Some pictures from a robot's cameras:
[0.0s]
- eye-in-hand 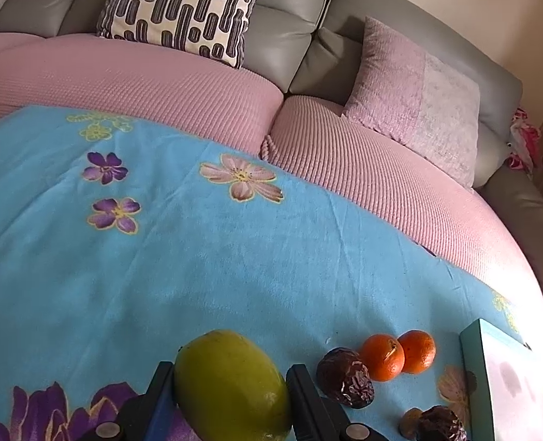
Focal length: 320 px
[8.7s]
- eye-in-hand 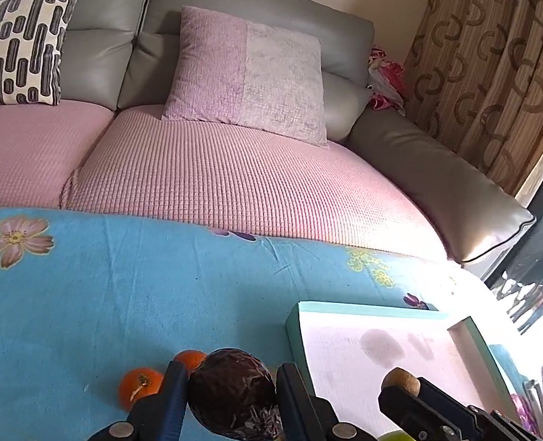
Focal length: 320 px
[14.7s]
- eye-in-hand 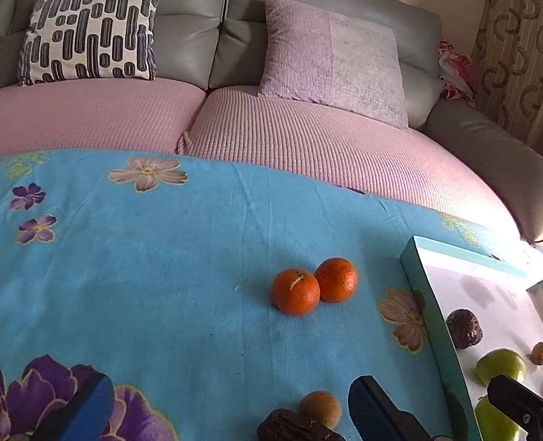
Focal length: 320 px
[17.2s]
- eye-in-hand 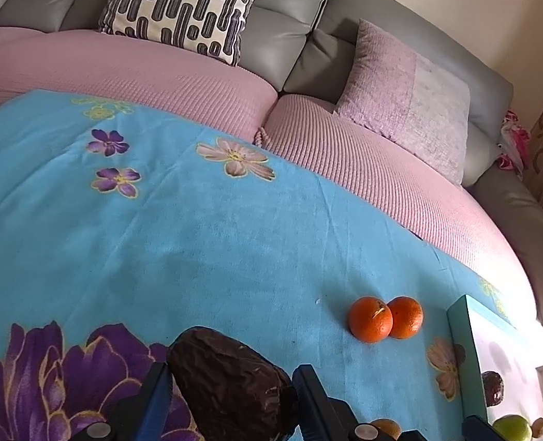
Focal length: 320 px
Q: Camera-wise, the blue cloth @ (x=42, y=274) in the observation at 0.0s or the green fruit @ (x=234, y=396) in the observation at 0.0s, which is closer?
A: The green fruit.
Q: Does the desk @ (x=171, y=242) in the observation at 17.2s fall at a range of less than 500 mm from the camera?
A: Yes.
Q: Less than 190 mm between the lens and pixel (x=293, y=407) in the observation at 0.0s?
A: Yes.
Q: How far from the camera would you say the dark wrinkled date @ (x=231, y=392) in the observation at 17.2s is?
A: 89 mm.
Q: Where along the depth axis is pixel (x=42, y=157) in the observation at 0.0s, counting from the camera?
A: 234 mm.
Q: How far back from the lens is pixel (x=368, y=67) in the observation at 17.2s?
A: 746 mm.
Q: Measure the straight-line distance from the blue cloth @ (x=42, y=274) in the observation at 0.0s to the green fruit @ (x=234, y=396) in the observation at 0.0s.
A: 153 mm.
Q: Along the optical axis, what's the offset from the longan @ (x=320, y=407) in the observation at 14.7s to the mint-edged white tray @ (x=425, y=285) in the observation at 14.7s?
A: 107 mm.
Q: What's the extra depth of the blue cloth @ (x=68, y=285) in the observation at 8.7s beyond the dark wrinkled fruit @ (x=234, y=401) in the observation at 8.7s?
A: 143 mm.
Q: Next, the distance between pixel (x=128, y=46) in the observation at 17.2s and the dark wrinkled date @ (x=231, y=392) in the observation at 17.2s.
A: 725 mm.
